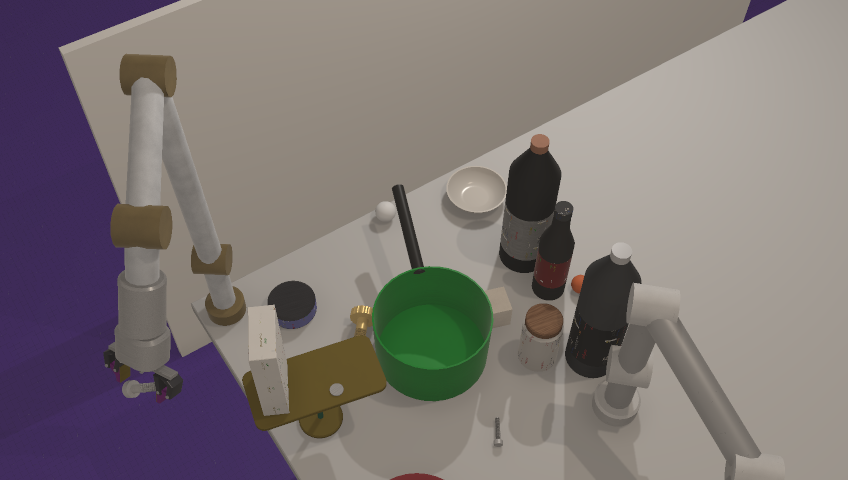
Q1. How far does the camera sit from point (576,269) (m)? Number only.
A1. 1.75

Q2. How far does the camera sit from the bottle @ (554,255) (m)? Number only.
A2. 1.59

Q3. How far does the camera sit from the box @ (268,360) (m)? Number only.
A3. 1.29

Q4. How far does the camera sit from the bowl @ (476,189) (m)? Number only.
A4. 1.85

